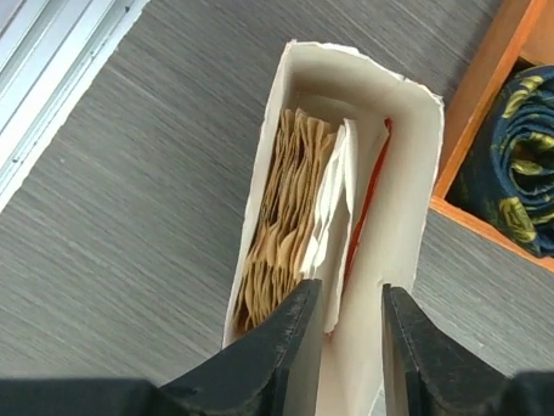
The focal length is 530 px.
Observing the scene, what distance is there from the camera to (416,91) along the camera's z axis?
0.559 feet

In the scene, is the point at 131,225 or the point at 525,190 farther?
the point at 131,225

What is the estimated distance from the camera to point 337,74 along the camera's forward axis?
0.191 m

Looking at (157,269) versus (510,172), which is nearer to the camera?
(510,172)

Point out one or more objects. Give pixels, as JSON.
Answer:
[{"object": "white sheet", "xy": [338, 213]}]

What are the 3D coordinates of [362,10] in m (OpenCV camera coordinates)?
(0.048, -0.108, 0.288)

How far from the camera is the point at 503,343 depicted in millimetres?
311

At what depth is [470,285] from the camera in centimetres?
30.6

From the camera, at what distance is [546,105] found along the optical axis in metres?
0.253

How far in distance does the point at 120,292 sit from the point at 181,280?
0.034 m

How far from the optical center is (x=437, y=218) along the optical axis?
30.2 cm

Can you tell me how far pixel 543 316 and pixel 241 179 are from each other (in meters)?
0.206

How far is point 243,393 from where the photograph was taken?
73 millimetres

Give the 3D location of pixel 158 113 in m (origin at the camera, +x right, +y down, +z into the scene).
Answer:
(-0.062, -0.050, 0.296)

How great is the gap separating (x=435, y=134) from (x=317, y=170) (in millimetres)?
43

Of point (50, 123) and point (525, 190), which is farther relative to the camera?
point (50, 123)

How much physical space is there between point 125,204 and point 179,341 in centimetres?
8.3

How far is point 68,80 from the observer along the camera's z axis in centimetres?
30.7
